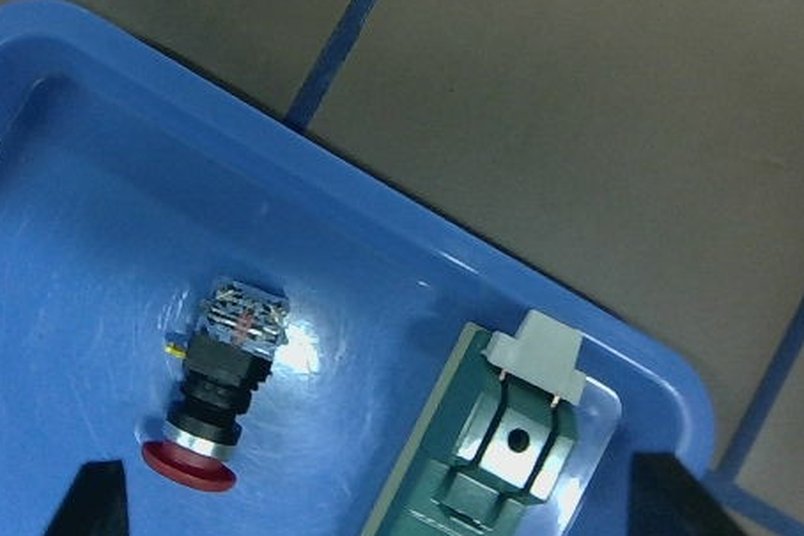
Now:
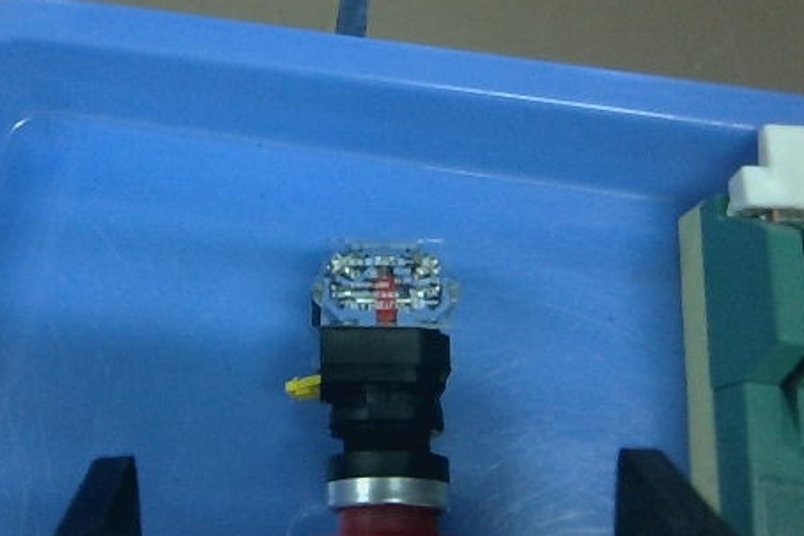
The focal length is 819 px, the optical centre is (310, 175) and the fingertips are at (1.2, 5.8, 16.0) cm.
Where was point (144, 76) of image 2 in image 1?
[146, 95]
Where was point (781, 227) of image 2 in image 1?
[497, 385]
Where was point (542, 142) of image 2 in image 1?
[403, 245]
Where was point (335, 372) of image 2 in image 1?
[192, 363]
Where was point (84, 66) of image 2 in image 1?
[101, 72]
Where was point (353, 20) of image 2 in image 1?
[318, 82]
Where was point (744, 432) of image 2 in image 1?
[416, 480]
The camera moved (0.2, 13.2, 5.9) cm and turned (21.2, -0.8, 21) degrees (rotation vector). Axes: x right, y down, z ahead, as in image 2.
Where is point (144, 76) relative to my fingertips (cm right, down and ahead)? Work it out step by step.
In image 1: (146, 95)
Lens distortion: small
Corrected for the turn = (146, 95) rotated by (-21.2, 0.8, -21) degrees = (189, 463)
Shift in y = 463 - 76 = 387 px
Pixels from centre = 463 - 175 = 288 px
Depth = (focal length * move down - pixels from centre * move ahead) / shift = (819 * 13.2 - 288 * 5.9) / 387 = (10810.8 - 1699.2) / 387 = 9111.6 / 387 = 23.5 cm
Right of the camera = (x - centre x) * depth / focal length = (144 - 310) * 23.5 / 819 = -4.8 cm
Down from the camera = (y - centre y) * depth / focal length = (76 - 175) * 23.5 / 819 = -2.8 cm
From the fingertips = (right, down, depth) - fingertips = (-4.8, -2.8, 23.5) - (1.2, 5.8, 16.0) = (-6.0, -8.6, 7.5) cm
Between the fingers? no
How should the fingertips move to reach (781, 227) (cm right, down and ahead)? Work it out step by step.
In image 1: (497, 385)
Lens distortion: small
Corrected for the turn = (497, 385) rotated by (-21.2, 0.8, -21) degrees = (677, 648)
Shift in y = 648 - 227 = 421 px
Pixels from centre = 648 - 175 = 473 px
Depth = (focal length * move down - pixels from centre * move ahead) / shift = (819 * 13.2 - 473 * 5.9) / 421 = (10810.8 - 2790.7) / 421 = 8020.1 / 421 = 19.1 cm
Right of the camera = (x - centre x) * depth / focal length = (781 - 310) * 19.1 / 819 = 11.0 cm
Down from the camera = (y - centre y) * depth / focal length = (227 - 175) * 19.1 / 819 = 1.2 cm
From the fingertips = (right, down, depth) - fingertips = (11.0, 1.2, 19.1) - (1.2, 5.8, 16.0) = (9.8, -4.6, 3.1) cm
Between the fingers? no
